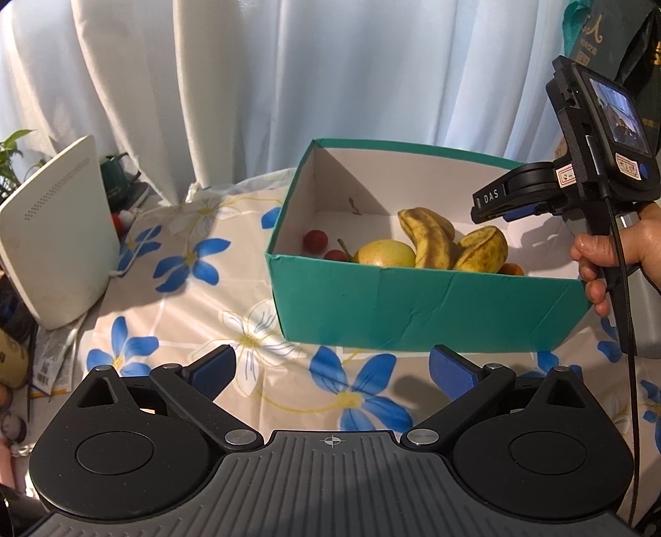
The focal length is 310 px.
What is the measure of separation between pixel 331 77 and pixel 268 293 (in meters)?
0.354

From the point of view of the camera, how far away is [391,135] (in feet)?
1.751

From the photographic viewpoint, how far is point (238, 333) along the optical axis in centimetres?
28.4

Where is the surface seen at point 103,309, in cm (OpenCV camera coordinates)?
(-27.6, 4.5, 30.0)

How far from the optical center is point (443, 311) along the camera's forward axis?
22.1 cm

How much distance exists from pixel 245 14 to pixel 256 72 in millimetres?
101

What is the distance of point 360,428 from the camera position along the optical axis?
22.3 centimetres

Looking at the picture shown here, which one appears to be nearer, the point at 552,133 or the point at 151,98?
the point at 151,98

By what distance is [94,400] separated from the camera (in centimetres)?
6.8

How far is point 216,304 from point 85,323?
200mm

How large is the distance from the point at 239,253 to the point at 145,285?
0.414 ft

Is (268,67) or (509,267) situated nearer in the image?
(509,267)

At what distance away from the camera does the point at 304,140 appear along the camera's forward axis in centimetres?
49.8

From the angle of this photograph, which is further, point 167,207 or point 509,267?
point 167,207

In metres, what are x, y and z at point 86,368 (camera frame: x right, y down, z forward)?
(-0.265, 0.104, 0.246)

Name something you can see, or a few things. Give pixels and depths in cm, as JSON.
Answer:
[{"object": "flowered tablecloth", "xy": [186, 289], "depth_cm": 32.1}, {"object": "teal box", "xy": [413, 314], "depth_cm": 22.7}, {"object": "white curtain", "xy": [248, 83], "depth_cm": 40.6}, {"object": "yellow pear", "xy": [386, 254], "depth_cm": 27.8}]

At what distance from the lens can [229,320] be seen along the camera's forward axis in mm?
294

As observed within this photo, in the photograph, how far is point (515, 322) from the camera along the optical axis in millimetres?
225
